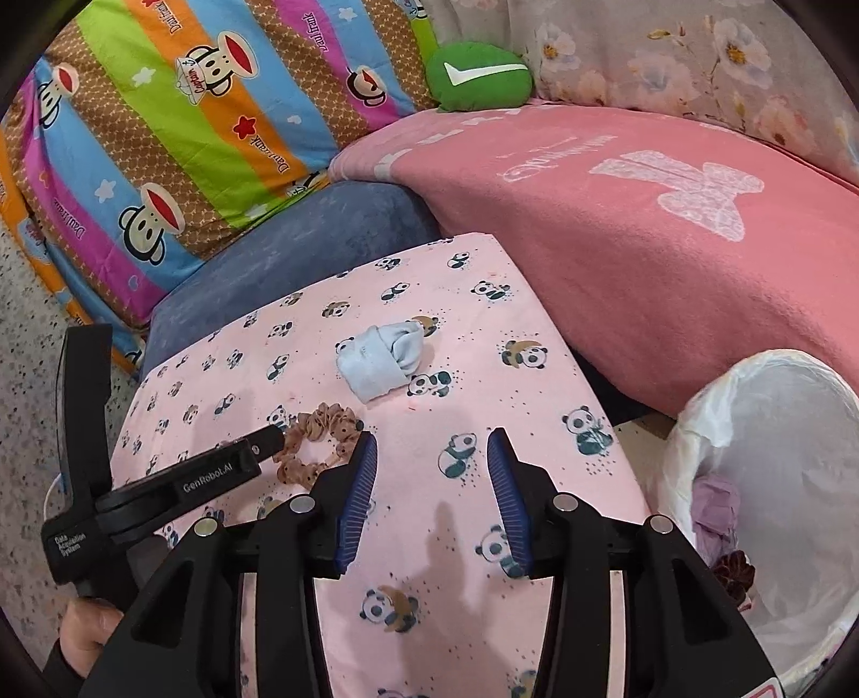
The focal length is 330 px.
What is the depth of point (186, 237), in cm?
67.5
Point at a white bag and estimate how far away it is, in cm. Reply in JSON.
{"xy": [693, 430], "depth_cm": 14.6}
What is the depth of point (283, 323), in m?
0.378
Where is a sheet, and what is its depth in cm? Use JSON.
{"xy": [457, 537], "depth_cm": 17.3}
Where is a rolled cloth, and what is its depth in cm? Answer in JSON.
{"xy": [376, 360], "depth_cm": 23.9}
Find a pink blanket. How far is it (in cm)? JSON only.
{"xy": [645, 242], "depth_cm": 26.0}
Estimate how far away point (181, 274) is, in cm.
71.9
